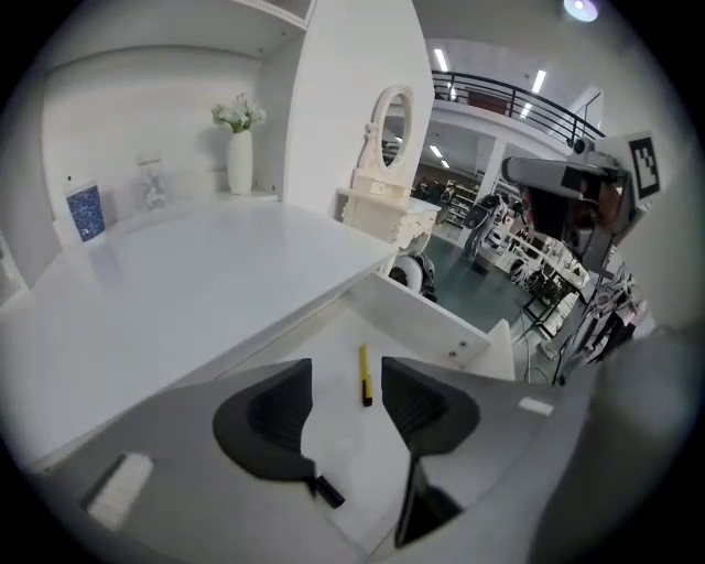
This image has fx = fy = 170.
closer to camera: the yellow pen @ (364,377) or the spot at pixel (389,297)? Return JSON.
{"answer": "yellow pen @ (364,377)"}
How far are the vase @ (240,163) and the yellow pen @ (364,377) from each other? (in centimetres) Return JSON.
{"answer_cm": 59.2}
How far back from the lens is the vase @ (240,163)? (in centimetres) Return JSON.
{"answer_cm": 36.7}
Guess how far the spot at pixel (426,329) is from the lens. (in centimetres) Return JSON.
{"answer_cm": 27.9}
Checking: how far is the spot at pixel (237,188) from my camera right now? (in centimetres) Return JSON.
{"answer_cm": 40.6}
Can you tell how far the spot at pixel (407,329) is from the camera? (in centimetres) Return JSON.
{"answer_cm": 30.2}
